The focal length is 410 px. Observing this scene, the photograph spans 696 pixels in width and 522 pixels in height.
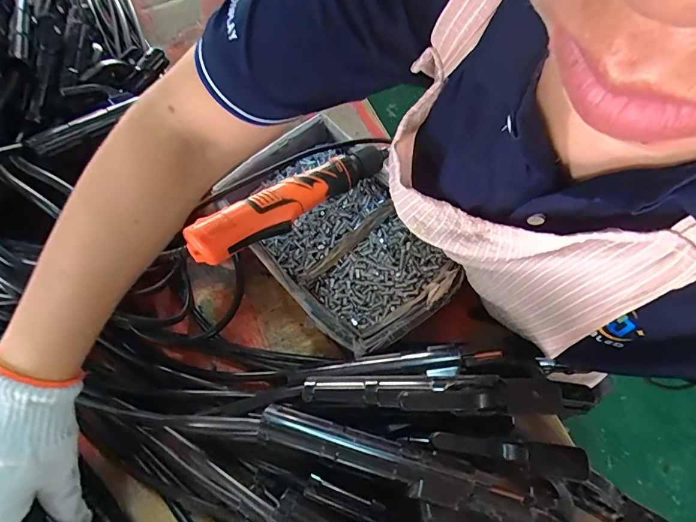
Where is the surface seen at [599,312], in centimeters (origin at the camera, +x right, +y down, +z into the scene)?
(15.5, 3.2, 25.5)

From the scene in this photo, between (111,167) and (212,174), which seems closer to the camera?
(111,167)

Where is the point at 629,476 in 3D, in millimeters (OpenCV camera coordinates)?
(702, 537, 1035)

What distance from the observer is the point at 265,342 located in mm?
452

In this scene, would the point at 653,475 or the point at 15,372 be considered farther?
the point at 653,475

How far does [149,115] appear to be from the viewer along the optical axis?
0.890 feet

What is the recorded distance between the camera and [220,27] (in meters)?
0.248

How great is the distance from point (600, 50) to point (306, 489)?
0.335 metres

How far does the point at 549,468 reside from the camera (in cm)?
31.1

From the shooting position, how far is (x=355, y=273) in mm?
451

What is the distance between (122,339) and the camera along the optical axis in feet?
1.429

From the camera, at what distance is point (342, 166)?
17.40 inches

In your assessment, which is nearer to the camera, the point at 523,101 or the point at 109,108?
the point at 523,101

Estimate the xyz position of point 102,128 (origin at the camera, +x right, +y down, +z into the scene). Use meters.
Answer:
(-0.284, -0.153, 0.480)

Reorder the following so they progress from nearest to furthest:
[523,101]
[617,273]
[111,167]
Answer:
[523,101] → [617,273] → [111,167]

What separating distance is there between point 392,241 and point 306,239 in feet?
0.324

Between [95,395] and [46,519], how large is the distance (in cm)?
10.1

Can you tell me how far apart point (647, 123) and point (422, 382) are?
0.887 ft

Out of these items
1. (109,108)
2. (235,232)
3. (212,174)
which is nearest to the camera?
(212,174)

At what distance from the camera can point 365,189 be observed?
497 millimetres

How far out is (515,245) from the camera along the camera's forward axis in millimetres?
260

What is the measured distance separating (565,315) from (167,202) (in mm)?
288

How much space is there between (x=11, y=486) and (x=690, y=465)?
1.376m
